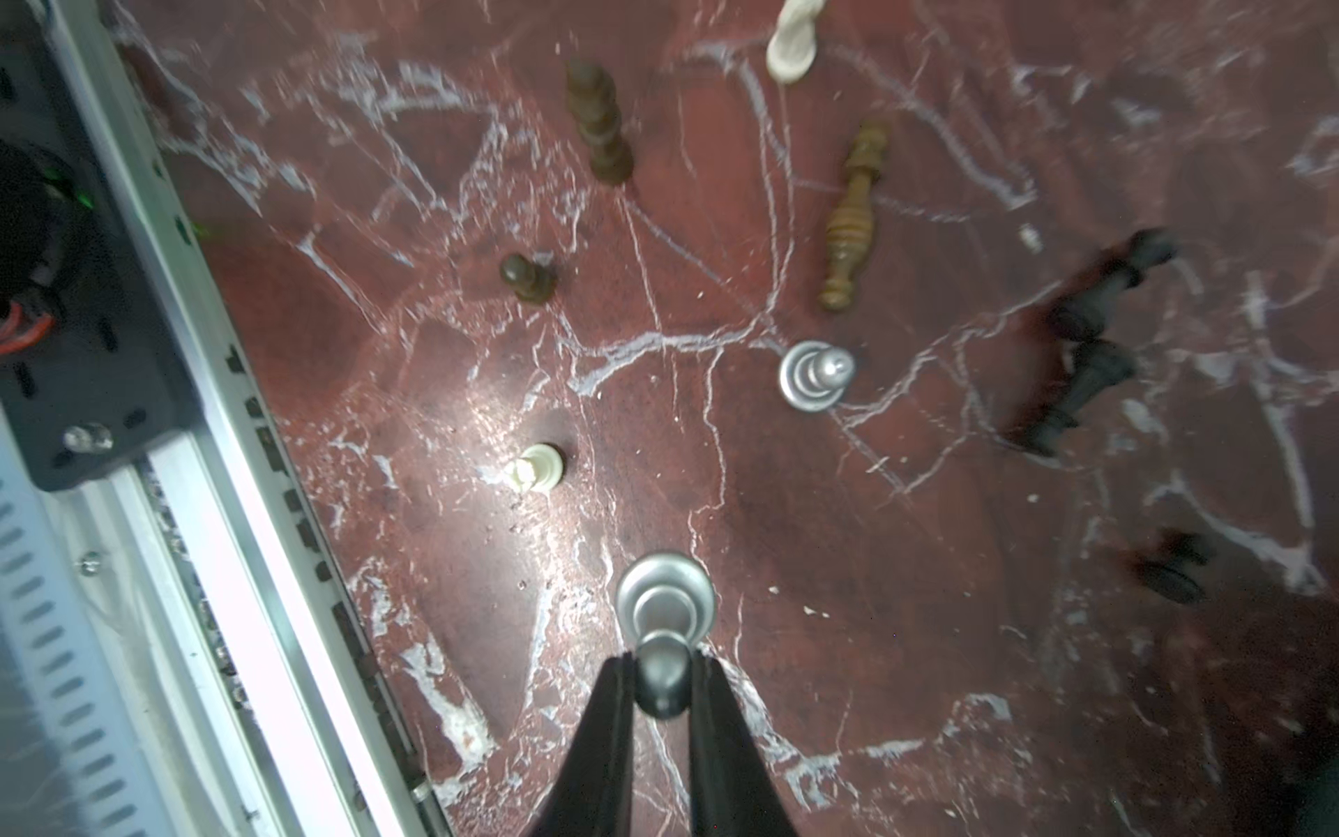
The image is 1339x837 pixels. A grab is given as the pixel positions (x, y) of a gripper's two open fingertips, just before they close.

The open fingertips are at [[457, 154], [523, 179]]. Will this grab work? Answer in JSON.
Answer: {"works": false, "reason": "misses"}

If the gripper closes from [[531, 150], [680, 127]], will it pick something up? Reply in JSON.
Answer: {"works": true}

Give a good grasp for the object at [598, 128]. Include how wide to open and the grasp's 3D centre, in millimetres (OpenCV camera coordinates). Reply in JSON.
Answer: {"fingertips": [[570, 124], [637, 152]], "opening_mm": 26, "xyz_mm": [-19, -91, 168]}

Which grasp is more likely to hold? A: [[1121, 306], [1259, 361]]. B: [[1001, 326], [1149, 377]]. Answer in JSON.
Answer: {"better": "B", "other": "misses"}

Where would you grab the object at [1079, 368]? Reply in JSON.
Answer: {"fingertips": [[1013, 310], [1145, 368]]}

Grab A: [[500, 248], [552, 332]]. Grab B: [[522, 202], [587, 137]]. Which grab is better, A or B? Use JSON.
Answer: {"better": "A", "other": "misses"}

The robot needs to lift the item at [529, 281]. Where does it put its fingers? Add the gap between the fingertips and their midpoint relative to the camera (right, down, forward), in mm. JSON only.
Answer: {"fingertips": [[494, 285], [573, 287]], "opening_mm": 32, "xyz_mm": [-49, -46, 186]}

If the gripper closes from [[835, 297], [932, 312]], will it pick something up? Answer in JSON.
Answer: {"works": false, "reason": "finger_hits_object"}

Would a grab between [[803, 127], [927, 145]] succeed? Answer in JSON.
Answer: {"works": true}

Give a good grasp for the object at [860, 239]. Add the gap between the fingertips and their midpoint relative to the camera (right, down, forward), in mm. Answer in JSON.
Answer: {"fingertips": [[798, 212], [893, 230]], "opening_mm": 36, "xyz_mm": [72, -68, 181]}

